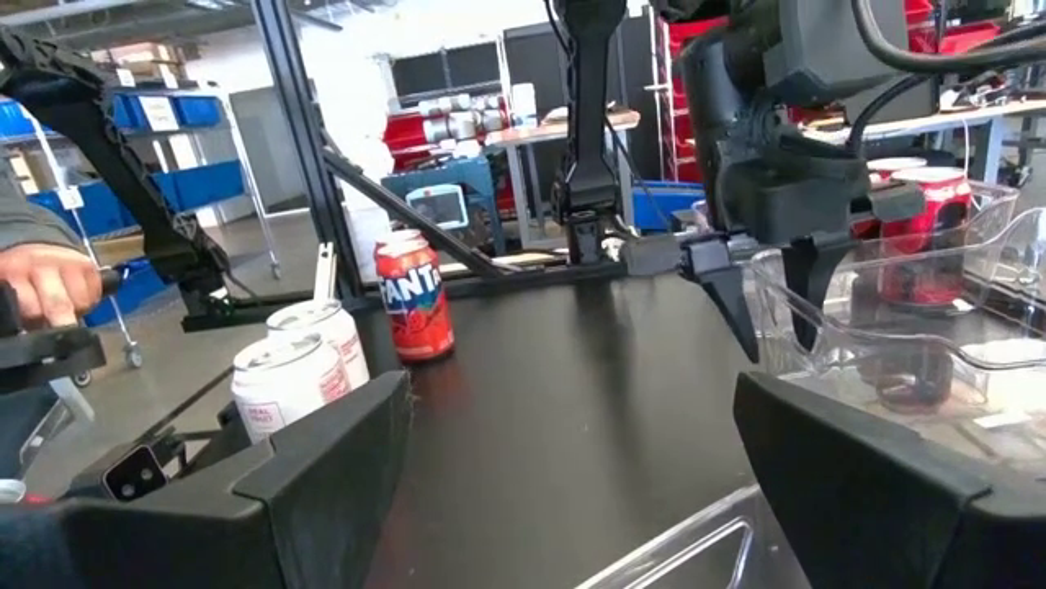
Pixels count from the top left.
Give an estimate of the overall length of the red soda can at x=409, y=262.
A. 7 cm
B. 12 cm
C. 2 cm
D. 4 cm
B. 12 cm
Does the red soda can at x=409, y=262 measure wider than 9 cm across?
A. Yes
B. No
B. No
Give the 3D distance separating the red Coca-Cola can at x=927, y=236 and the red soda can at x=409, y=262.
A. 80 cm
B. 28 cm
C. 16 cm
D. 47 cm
D. 47 cm
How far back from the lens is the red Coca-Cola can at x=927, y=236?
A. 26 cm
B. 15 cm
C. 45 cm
C. 45 cm
